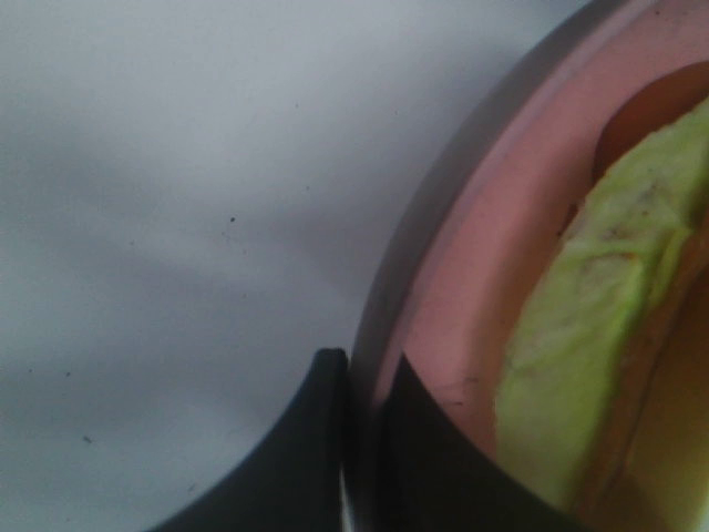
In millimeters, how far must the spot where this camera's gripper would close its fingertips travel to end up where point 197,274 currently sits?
107

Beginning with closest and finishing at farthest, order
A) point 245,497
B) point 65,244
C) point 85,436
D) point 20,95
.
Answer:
point 245,497
point 20,95
point 65,244
point 85,436

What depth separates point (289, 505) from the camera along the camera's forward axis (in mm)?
64

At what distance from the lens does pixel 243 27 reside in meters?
0.182

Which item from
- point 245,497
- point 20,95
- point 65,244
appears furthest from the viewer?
point 65,244

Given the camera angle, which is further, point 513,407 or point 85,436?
point 85,436

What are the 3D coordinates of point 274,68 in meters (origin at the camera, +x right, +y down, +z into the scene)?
(-0.028, -0.061, 0.191)

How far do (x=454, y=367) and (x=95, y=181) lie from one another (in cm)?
12.9

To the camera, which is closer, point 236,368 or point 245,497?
point 245,497

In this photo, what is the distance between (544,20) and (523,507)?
0.216 m

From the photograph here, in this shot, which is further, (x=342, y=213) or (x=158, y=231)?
(x=342, y=213)

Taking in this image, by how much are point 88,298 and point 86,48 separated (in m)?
0.083

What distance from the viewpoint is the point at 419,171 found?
232 millimetres

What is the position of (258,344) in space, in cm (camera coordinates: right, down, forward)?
(-4.0, 4.1, 23.0)

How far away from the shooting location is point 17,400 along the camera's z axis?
19.7 centimetres

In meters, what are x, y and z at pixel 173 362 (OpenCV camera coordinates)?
(-0.071, 0.046, 0.217)

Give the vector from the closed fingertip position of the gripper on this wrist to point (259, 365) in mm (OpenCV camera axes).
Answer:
(-40, 20, 114)

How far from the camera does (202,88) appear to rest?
0.184 metres

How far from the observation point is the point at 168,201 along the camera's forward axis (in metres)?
0.193

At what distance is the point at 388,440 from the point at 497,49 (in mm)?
187

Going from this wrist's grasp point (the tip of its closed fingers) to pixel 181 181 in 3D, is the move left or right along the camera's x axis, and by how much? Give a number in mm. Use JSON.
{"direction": "left", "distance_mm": 60}

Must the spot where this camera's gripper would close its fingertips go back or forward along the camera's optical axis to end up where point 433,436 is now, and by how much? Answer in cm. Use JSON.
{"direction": "back", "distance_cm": 3.9}

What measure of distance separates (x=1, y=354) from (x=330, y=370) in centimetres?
14.4

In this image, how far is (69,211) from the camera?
0.593 ft

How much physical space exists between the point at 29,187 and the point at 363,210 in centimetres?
11.8

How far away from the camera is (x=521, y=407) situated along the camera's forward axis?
0.124m

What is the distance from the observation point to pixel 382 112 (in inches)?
8.46
